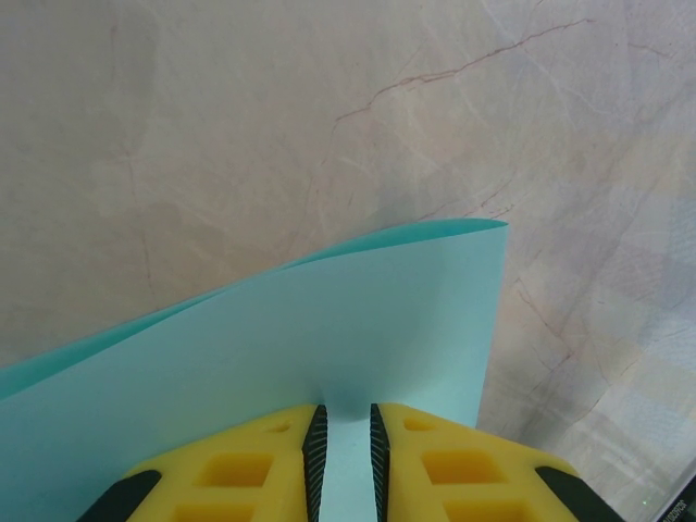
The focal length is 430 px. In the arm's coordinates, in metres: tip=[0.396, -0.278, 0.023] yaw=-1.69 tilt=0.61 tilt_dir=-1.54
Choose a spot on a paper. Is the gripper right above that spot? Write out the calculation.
Paper: at (381, 318)
Spot straight below the gripper: (338, 417)
Offset right in the picture ~ 0.009 m
Offset up in the picture ~ 0.022 m
Picture right, in the arm's axes = (cos(yaw), sin(yaw)) = (cos(-1.69), sin(-1.69)) = (-0.119, -0.993)
Picture up, in the arm's axes = (-sin(yaw), cos(yaw)) = (0.993, -0.119)
Move = offset right * picture right + offset up * picture up = 0.009 * (-0.119, -0.993) + 0.022 * (0.993, -0.119) = (0.021, -0.012) m
New position = tip + move = (0.396, -0.278) + (0.021, -0.012) = (0.417, -0.290) m
Length of the move = sqrt(0.021**2 + (-0.012)**2) = 0.024 m
Lined up (within 0.02 m)? 0.024 >= 0.02, so no
